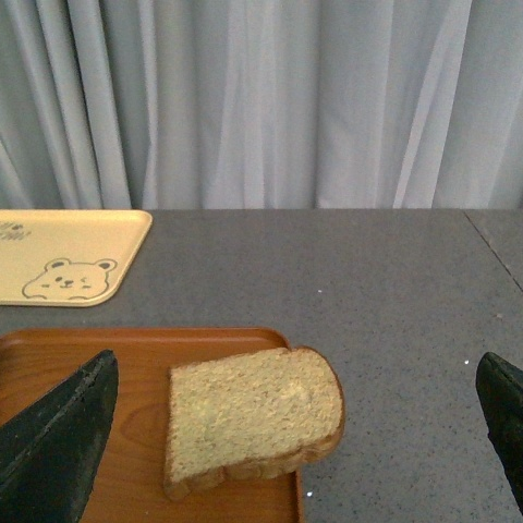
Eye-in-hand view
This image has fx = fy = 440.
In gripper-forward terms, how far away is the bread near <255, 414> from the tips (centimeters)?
Something like 16.4 cm.

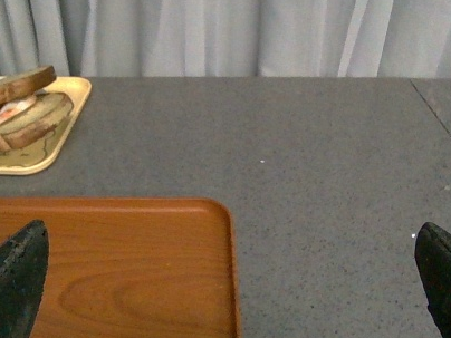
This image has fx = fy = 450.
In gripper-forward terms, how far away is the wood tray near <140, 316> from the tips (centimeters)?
Something like 15.6 cm.

